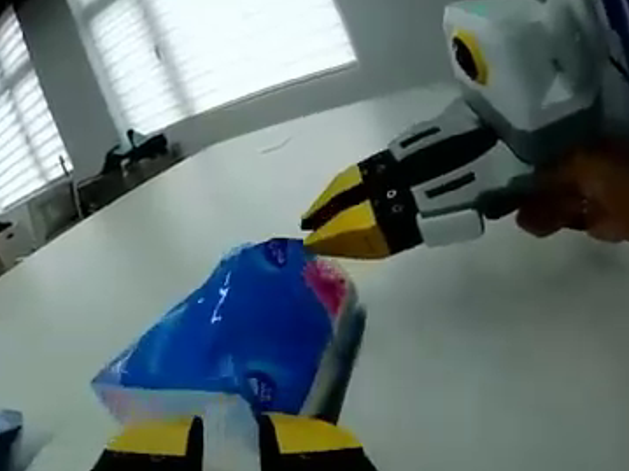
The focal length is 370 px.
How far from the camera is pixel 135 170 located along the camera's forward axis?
2071mm

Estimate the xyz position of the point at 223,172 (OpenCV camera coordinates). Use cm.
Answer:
(-21.3, -15.1, 85.3)

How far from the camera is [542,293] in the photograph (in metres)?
0.194

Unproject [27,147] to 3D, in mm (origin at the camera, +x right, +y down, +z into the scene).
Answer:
(-2779, -912, 2781)

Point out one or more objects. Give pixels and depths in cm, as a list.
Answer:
- blue tissue pack (244,324): 15.5 cm

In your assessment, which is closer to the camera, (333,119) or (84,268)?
(84,268)

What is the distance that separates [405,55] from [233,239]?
1857 millimetres

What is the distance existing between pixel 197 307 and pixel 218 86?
7.831ft

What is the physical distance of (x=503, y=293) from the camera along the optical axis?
0.207 metres

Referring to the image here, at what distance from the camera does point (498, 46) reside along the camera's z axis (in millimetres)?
121

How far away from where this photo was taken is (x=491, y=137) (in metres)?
0.182

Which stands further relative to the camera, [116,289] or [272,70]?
[272,70]

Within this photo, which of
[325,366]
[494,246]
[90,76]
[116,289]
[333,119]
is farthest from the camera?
[90,76]

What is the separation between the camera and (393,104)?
43.36 inches

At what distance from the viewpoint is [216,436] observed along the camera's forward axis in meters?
0.133

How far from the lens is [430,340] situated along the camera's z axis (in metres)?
0.194

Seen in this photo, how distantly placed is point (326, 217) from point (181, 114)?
2484 mm

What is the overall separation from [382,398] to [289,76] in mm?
2231
